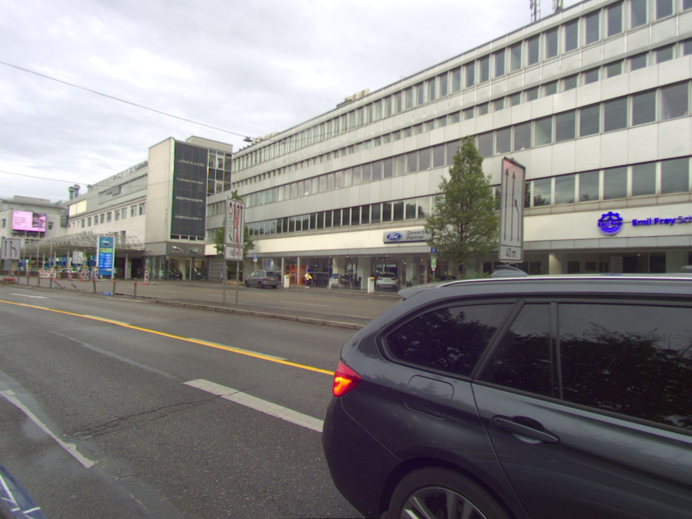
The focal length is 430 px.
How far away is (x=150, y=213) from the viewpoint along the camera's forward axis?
62.2 m

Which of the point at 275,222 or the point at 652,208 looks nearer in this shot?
the point at 652,208

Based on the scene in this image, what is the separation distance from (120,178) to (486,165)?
66.8 meters

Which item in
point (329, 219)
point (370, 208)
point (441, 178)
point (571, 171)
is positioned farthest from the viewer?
point (329, 219)

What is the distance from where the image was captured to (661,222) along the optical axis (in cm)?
2070

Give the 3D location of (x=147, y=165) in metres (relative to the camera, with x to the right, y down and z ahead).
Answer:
(-30.55, -14.06, 65.67)

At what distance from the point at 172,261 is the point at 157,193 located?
14060 millimetres

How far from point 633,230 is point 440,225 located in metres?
9.38

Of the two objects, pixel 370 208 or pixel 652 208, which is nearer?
pixel 652 208

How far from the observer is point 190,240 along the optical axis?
60.2 meters

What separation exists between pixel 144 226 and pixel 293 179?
32.2 meters

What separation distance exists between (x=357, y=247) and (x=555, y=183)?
54.1 feet

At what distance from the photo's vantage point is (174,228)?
5870cm

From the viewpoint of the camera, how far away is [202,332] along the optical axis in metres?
9.55

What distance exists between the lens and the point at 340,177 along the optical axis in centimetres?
4191

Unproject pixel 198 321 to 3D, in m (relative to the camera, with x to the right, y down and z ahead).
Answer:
(-4.03, 1.64, 11.73)

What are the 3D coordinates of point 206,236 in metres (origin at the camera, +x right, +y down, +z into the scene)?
(-20.00, -3.26, 61.73)

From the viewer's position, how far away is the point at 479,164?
25.8 meters

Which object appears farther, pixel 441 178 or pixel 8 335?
pixel 441 178

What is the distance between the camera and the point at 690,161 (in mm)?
20163

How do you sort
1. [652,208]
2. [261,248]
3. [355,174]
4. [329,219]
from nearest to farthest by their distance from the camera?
1. [652,208]
2. [355,174]
3. [329,219]
4. [261,248]

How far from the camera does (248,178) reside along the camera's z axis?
197 feet

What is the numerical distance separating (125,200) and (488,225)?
65188 millimetres
